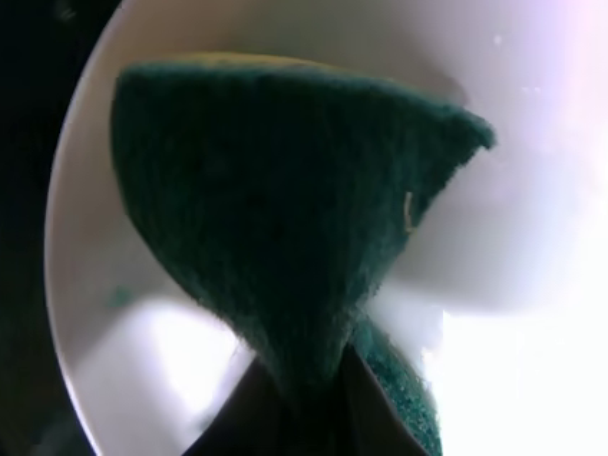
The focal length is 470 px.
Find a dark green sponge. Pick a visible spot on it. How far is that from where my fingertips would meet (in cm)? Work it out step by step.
Where the fingertips would meet: pixel (304, 363), depth: about 9.5 cm
Dark green sponge: pixel (287, 161), depth: about 8.0 cm
Forward = object depth - fingertip depth = 8.0 - 9.5 = -1.5 cm
Right of the fingertips: about -0.3 cm
Down from the fingertips: about -4.0 cm
Distance = sqrt(forward^2 + right^2 + down^2) = sqrt((-1.5)^2 + (-0.3)^2 + (-4.0)^2) = 4.3 cm
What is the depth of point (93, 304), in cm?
10.7
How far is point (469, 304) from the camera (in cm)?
10.0
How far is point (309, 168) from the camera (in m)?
0.080
